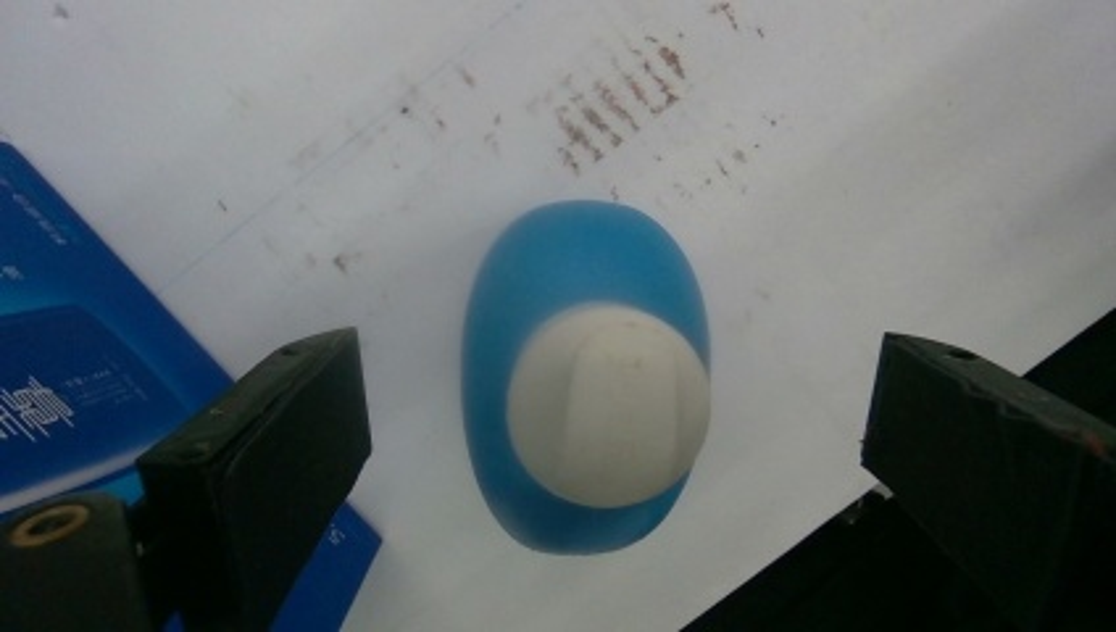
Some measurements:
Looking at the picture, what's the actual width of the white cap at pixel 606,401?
3.1 cm
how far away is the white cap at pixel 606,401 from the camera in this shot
8.3 cm
